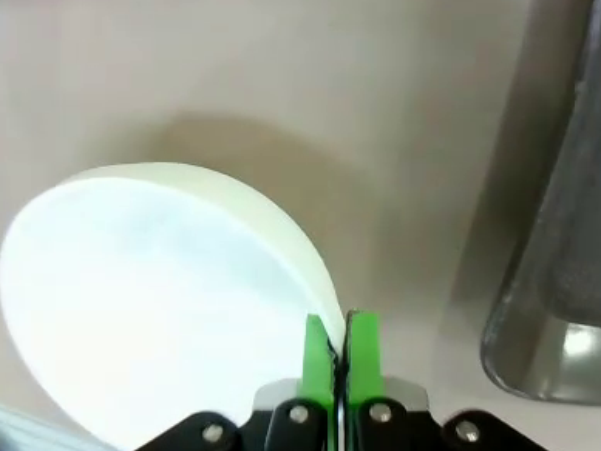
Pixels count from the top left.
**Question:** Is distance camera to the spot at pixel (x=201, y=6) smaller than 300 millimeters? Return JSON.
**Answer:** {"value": true}

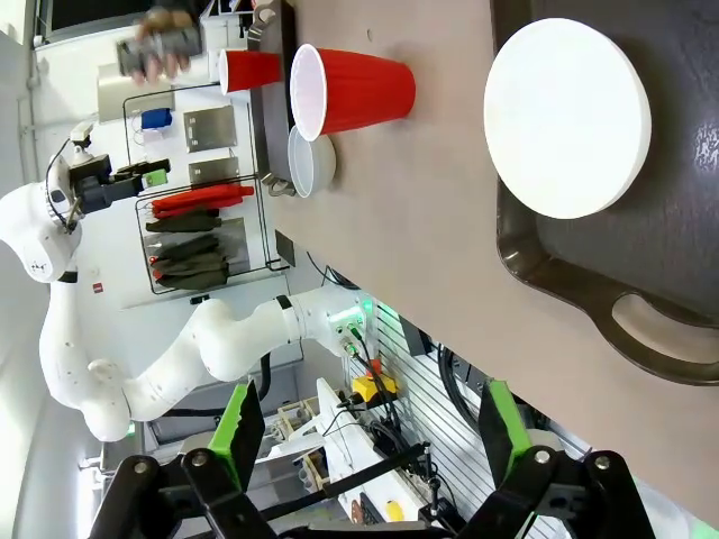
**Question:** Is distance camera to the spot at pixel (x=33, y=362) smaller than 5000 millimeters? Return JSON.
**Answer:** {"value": true}

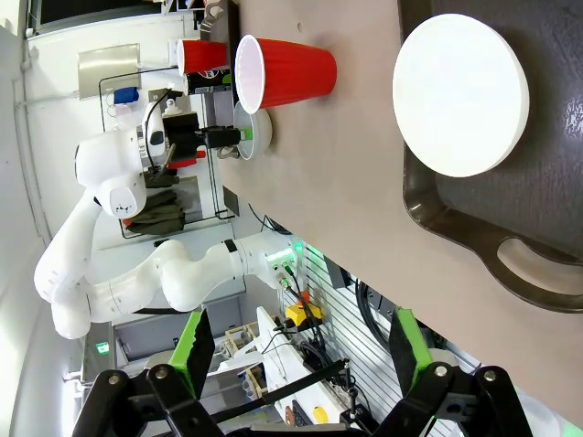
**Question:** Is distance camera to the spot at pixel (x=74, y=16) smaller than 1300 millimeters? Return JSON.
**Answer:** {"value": false}

